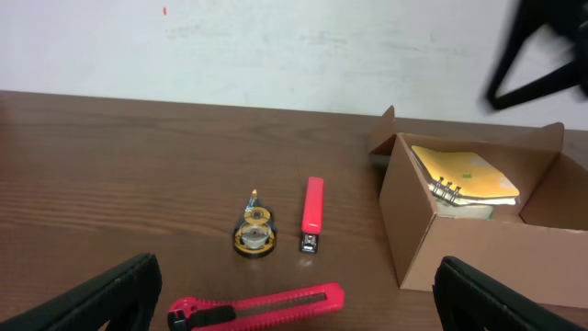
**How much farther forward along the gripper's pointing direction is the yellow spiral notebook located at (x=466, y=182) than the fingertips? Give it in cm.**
approximately 17.5 cm

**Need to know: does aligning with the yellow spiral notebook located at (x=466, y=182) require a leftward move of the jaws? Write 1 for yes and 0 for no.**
0

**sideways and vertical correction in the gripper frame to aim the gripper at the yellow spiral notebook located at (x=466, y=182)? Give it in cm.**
16.1 cm to the right and 6.5 cm down

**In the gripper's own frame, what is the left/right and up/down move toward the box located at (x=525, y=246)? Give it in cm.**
18.5 cm to the right and 9.0 cm down

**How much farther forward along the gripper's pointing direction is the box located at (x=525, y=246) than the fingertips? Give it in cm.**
approximately 11.4 cm

